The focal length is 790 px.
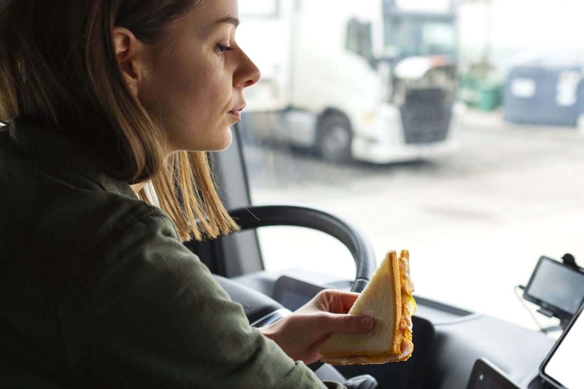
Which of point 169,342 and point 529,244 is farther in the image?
point 529,244

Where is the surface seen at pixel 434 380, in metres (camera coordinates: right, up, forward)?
(0.30, -0.39, 1.65)

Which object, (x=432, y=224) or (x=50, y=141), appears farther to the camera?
(x=432, y=224)

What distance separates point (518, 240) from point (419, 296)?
1.17 m

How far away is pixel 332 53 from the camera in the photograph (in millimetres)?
5242

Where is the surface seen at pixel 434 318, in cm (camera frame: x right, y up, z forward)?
(32, -28, 177)

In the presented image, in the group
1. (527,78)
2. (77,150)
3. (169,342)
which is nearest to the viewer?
(169,342)

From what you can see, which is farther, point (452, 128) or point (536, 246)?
point (452, 128)

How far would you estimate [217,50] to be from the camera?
1124 mm

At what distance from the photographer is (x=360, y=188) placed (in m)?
4.28

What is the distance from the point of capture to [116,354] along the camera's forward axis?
859 mm

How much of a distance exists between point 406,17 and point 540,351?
441 centimetres

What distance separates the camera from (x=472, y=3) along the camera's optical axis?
4.90m

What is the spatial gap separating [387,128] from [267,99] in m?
1.81

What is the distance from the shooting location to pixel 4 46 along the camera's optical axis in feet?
3.84

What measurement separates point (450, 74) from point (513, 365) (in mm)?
4325

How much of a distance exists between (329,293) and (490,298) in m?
0.91

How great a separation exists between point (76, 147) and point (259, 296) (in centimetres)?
74

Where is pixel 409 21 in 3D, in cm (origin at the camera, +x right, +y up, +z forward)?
(84, 122, 574)

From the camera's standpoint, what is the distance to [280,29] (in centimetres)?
424

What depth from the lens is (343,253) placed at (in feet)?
6.32

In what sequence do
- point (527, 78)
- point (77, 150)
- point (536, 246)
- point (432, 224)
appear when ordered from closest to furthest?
point (77, 150) < point (536, 246) < point (432, 224) < point (527, 78)

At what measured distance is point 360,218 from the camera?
3805mm
